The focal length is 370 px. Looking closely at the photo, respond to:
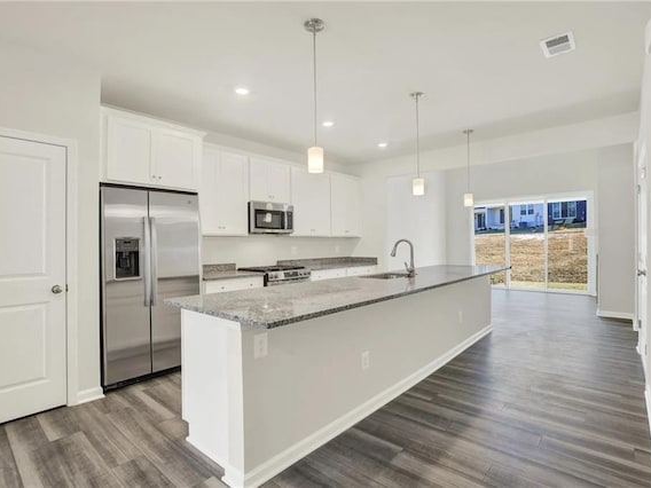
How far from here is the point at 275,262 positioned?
569 cm

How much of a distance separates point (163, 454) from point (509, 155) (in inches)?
210

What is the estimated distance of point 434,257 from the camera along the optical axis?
376 inches

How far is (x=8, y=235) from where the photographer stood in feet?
8.45

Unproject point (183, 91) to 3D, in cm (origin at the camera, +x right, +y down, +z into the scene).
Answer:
(-136, -146, 350)

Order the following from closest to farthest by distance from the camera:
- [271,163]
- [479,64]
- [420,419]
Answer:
1. [420,419]
2. [479,64]
3. [271,163]

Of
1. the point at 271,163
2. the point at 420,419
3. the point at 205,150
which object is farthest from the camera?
the point at 271,163

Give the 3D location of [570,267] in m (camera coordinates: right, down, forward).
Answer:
(5.57, 0.54, 8.77)

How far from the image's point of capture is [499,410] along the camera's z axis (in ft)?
9.08

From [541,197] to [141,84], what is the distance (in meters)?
8.85

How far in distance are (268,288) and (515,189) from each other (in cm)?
840

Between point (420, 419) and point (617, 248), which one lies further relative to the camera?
point (617, 248)

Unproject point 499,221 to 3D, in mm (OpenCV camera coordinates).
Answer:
(4429, -573, 9754)

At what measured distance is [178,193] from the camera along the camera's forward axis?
12.2ft

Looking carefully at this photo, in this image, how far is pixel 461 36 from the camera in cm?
269

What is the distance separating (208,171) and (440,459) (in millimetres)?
3707

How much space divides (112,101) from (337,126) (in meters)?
2.53

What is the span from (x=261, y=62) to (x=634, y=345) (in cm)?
500

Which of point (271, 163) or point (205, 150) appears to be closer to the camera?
point (205, 150)

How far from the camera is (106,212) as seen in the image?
3.11 metres

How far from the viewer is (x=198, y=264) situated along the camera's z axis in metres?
3.79

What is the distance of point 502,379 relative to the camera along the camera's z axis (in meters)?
3.37

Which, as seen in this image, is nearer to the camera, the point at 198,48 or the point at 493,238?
the point at 198,48
